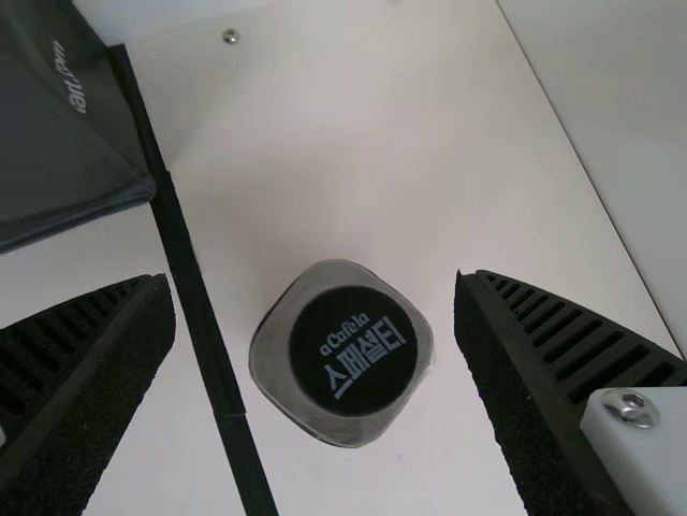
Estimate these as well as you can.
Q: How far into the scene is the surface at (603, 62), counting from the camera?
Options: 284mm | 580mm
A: 284mm
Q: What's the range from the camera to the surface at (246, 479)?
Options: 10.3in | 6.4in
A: 10.3in
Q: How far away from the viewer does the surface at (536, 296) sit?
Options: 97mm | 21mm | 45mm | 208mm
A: 97mm
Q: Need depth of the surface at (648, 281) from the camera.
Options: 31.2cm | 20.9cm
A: 31.2cm
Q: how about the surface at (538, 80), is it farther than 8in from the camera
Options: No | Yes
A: Yes
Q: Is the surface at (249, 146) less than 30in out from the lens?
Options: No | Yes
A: Yes
